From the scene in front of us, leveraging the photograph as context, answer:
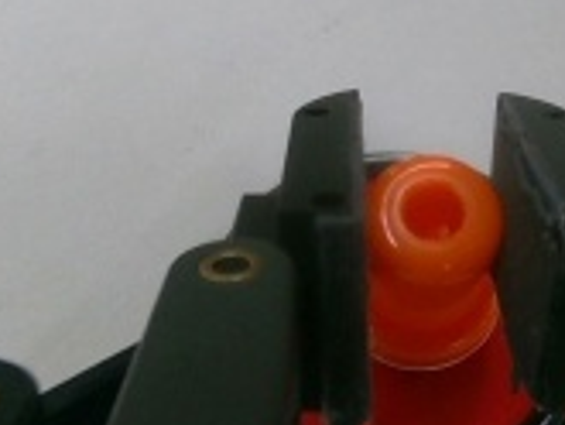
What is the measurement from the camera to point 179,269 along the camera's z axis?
7.7cm

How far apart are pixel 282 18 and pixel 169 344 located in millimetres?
132

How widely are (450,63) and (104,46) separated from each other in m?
0.081

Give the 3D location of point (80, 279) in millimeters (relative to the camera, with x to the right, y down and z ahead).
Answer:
(-38, 13, 147)

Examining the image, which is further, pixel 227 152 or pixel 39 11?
pixel 39 11

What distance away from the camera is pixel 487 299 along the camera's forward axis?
0.343 ft

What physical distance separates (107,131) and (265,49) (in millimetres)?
41

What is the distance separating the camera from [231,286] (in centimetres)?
7.4

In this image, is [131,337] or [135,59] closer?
[131,337]

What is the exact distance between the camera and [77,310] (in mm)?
144

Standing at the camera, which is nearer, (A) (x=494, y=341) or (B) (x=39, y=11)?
(A) (x=494, y=341)

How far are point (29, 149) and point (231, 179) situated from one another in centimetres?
4.3

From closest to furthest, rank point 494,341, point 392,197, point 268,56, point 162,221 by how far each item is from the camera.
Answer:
point 392,197 < point 494,341 < point 162,221 < point 268,56

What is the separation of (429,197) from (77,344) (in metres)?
0.075

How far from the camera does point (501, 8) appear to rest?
0.184 m

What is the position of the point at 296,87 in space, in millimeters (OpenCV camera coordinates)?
(4, -28, 172)

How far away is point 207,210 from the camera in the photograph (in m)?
0.155

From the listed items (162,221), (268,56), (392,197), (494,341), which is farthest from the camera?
(268,56)

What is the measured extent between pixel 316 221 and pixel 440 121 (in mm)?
94

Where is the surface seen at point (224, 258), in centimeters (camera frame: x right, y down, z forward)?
(-0.6, 0.5, 7.9)

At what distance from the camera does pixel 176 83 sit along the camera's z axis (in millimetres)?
173

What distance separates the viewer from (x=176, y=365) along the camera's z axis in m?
0.063

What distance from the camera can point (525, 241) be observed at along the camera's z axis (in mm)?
88
